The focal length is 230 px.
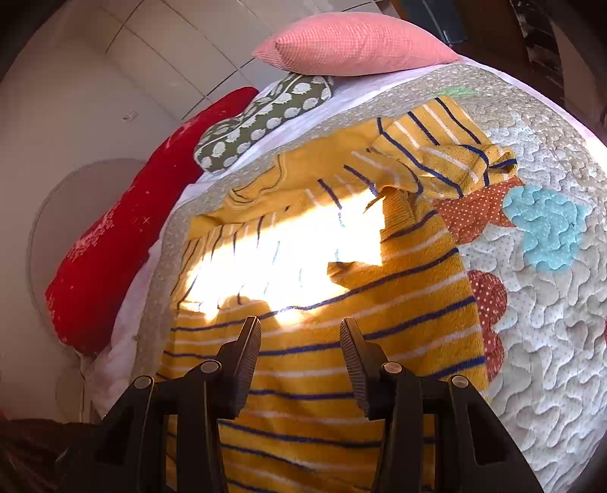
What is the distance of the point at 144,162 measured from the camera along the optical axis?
1.51 meters

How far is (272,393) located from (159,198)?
692 mm

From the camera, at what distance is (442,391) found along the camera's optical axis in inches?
2.37

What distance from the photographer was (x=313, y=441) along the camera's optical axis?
0.446 ft

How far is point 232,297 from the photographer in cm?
27.8

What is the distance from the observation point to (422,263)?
163 millimetres

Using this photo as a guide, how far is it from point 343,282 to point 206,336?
0.634 feet

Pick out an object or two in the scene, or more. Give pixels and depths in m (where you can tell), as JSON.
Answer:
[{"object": "quilt", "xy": [550, 322]}, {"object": "pink pillow", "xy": [353, 46]}, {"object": "yellow striped sweater", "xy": [342, 303], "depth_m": 0.192}]

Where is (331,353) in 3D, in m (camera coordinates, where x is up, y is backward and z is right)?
(-0.072, -0.173, 0.025)

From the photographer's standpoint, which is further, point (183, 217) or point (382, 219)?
point (183, 217)

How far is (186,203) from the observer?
22.26 inches

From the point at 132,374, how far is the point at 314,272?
1.495 ft

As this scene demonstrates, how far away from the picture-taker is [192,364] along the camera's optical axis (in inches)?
10.20

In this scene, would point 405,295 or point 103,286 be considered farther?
point 103,286

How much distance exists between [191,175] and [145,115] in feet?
5.66

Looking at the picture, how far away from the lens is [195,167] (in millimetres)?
701

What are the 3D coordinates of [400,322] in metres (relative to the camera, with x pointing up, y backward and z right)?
(-0.044, -0.153, 0.072)

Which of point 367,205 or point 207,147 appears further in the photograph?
point 207,147
